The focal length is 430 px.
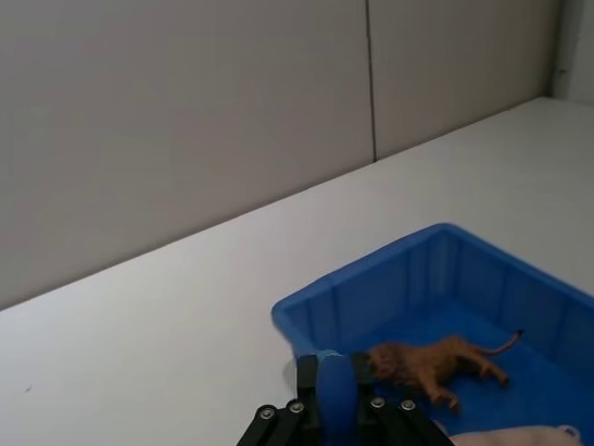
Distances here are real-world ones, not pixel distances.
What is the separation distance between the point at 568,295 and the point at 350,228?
0.26m

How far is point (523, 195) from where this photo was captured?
0.54 m

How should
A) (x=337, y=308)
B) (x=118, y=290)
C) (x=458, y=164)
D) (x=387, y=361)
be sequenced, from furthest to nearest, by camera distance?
(x=458, y=164) > (x=118, y=290) > (x=337, y=308) > (x=387, y=361)

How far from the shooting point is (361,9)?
0.55 meters

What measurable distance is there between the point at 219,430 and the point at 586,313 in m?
0.26

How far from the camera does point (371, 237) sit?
492 mm

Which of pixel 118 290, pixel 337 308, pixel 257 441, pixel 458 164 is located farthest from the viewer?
pixel 458 164

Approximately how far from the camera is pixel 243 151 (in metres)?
0.54

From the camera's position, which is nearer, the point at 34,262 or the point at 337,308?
the point at 337,308

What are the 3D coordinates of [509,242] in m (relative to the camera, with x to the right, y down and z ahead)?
(0.232, 0.021, 0.459)

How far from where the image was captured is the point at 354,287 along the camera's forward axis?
32.8cm

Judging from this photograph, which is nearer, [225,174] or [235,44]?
[235,44]

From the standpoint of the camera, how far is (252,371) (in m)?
0.35

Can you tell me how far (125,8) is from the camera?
419 millimetres

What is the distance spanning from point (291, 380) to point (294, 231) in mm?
215

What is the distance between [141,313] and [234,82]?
27.7 centimetres

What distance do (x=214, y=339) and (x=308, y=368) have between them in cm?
23.5

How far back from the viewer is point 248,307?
16.32 inches

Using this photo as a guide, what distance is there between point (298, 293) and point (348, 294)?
4.1 cm

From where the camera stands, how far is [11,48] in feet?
1.27

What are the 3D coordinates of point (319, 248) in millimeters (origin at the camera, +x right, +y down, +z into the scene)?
(26, 29, 484)

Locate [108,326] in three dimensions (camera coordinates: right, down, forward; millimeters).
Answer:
(-180, 99, 412)

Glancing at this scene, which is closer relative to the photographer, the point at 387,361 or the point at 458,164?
the point at 387,361
